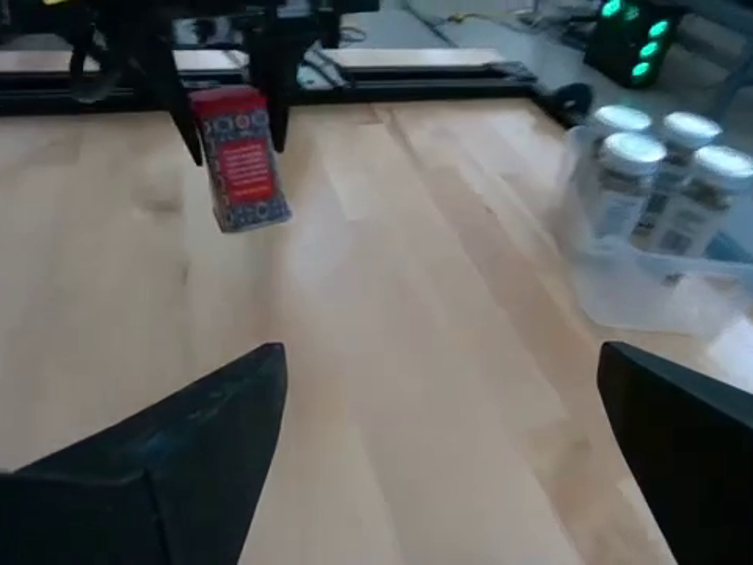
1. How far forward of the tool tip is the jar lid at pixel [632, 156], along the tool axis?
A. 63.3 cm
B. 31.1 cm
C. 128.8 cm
B.
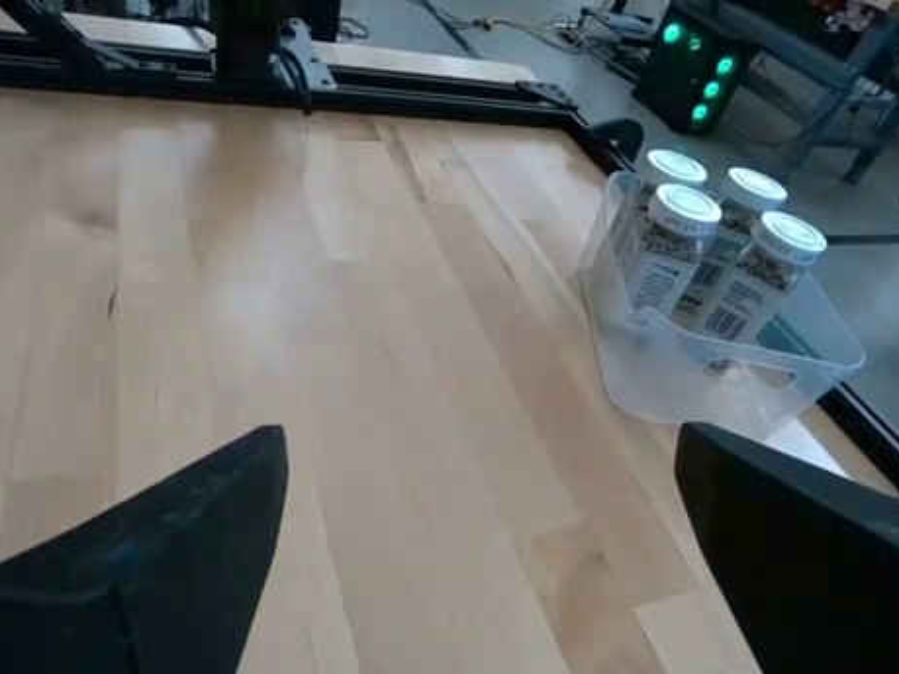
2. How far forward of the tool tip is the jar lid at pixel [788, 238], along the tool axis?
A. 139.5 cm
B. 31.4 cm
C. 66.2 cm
B.
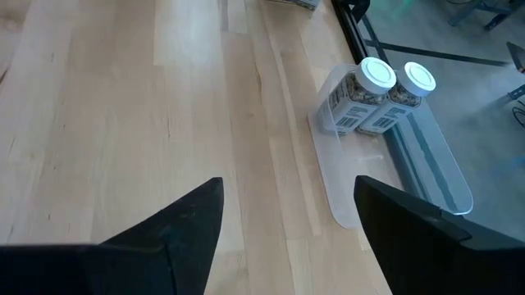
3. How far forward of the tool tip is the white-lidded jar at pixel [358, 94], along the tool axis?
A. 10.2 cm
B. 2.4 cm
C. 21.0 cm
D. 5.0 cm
C.
